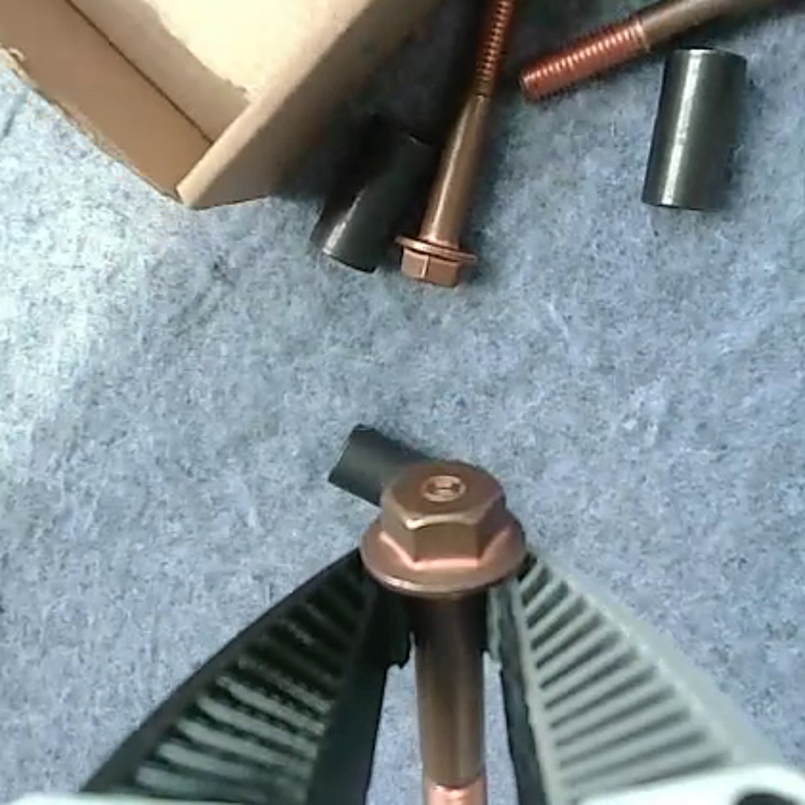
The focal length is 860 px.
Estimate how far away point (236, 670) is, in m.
0.098
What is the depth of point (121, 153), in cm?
17.0
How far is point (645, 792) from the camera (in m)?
0.078
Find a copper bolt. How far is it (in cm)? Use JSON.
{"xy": [444, 532], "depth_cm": 11.4}
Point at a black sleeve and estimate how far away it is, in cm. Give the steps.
Pixel: (364, 465)
Endpoints: (363, 498), (393, 438)
Apparent span = √((393 − 363)² + (498 − 438)²) = 67 px
Physical span ≈ 1.8 cm
Depth = focal length × physical span ÷ apparent span = 860 × 1.8 ÷ 67 = 23.1 cm
